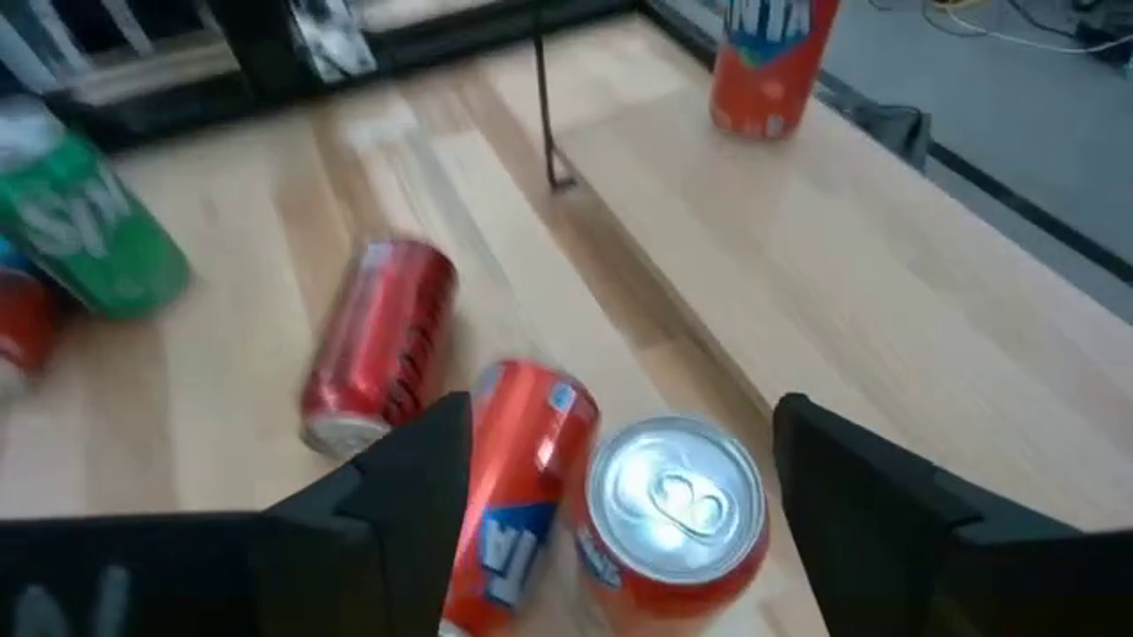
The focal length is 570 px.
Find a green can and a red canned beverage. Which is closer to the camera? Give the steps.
Green can: pixel (77, 220), depth ≈ 31.1 cm
Red canned beverage: pixel (376, 374), depth ≈ 27.8 cm
Depths: 27.8 < 31.1
Closer: red canned beverage
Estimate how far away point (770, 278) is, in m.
0.325
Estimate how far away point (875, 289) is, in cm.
31.7
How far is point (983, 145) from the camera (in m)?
1.770
